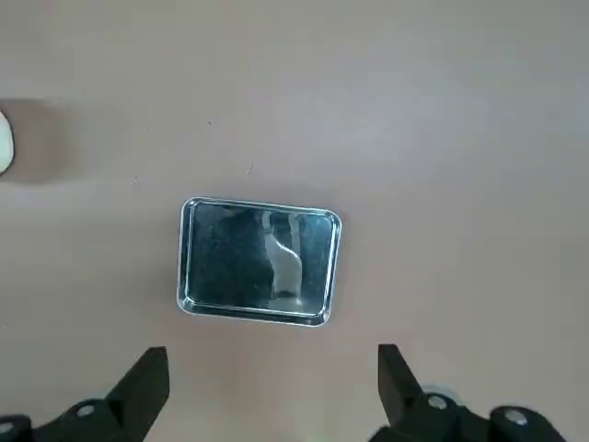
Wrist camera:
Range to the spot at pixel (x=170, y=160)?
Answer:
The spot at pixel (x=170, y=160) sits about 590 millimeters away.
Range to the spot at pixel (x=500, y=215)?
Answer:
The spot at pixel (x=500, y=215) sits about 597 millimeters away.
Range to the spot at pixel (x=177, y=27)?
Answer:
The spot at pixel (x=177, y=27) sits about 556 millimeters away.
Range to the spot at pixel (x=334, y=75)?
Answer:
The spot at pixel (x=334, y=75) sits about 565 millimeters away.
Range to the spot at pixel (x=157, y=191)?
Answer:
The spot at pixel (x=157, y=191) sits about 598 millimeters away.
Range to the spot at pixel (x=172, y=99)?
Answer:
The spot at pixel (x=172, y=99) sits about 574 millimeters away.
